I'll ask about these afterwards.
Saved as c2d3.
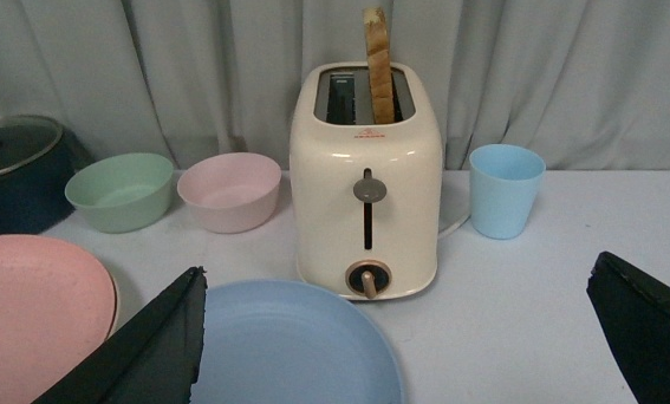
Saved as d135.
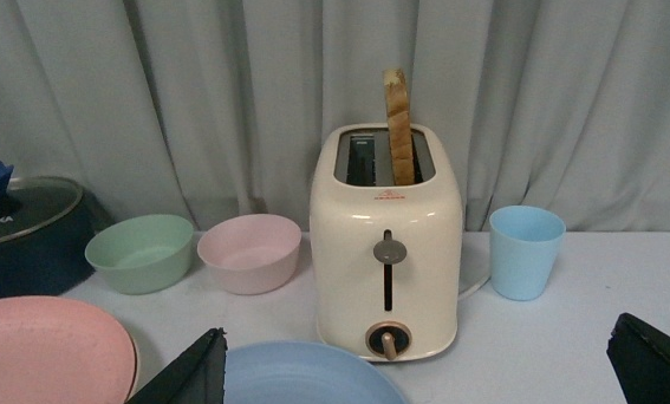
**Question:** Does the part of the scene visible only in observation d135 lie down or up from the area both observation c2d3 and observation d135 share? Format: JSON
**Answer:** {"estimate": "up"}

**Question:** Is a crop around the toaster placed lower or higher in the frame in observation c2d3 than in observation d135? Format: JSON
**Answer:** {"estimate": "higher"}

